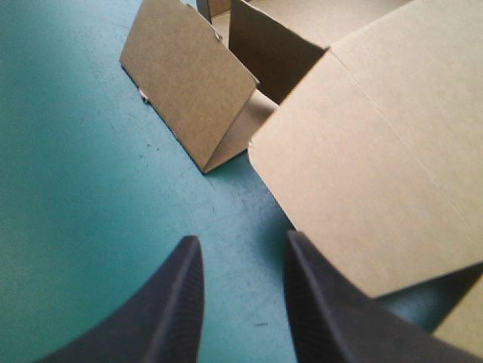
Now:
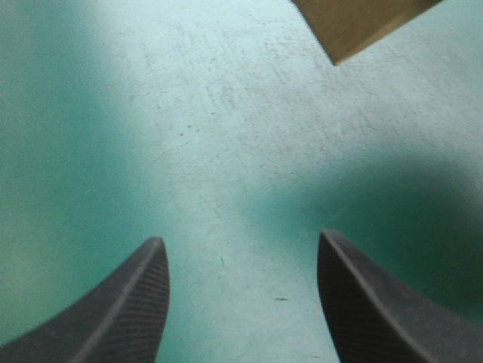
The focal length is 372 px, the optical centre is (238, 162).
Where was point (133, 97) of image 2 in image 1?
[83, 118]
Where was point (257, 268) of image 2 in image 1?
[236, 299]
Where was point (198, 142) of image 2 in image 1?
[160, 164]
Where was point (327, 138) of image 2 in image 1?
hidden
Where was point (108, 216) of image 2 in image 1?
[73, 264]
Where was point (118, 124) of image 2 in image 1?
[70, 153]
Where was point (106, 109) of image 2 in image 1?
[56, 137]
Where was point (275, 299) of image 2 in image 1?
[257, 332]
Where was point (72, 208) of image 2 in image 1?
[33, 260]
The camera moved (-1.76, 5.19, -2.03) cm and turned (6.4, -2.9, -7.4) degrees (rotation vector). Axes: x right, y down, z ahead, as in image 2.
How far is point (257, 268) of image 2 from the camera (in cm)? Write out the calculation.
In image 1: (236, 299)
Lens distortion: small
Without the rotation = (236, 299) rotated by (-6.4, 2.9, 7.4) degrees = (234, 348)
Parallax in y = 348 - 268 = 80 px
Pixels from centre = 348 - 162 = 186 px
Depth = (focal length * move down - pixels from centre * move ahead) / parallax = (372 * 5.19 - 186 * (-2.03)) / 80 = (1930.68 - (-377.58)) / 80 = 2308.26 / 80 = 28.9 cm
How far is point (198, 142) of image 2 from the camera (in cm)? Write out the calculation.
In image 1: (160, 164)
Lens distortion: small
Without the rotation = (160, 164) rotated by (-6.4, 2.9, 7.4) degrees = (177, 197)
Parallax in y = 197 - 142 = 55 px
Pixels from centre = 197 - 162 = 35 px
Depth = (focal length * move down - pixels from centre * move ahead) / parallax = (372 * 5.19 - 35 * (-2.03)) / 55 = (1930.68 - (-71.05)) / 55 = 2001.73 / 55 = 36.4 cm
